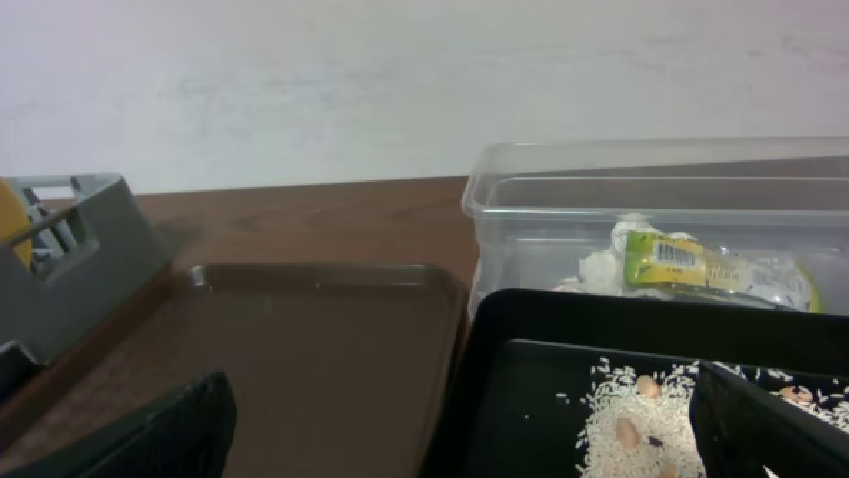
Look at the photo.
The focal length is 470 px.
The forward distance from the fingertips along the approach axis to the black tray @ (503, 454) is 119 millimeters.
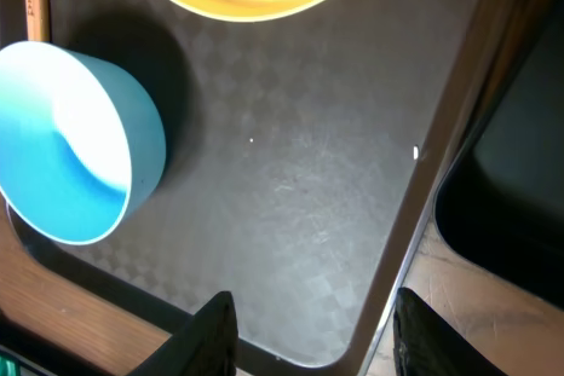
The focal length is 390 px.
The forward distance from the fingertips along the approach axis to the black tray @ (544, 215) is 96 millimeters.
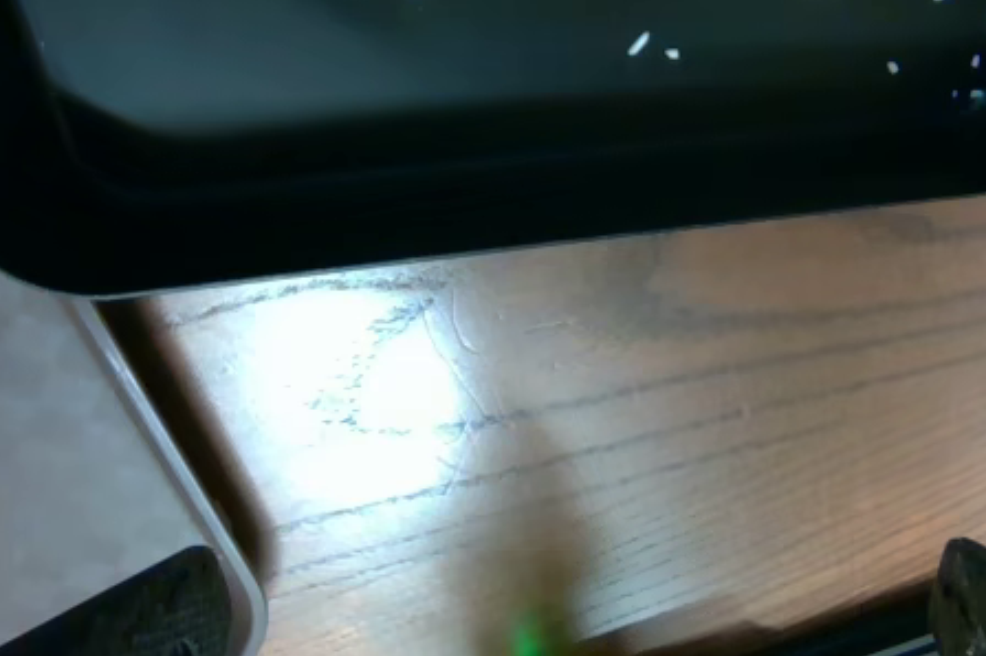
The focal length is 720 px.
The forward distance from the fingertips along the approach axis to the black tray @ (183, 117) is 104 millimeters.
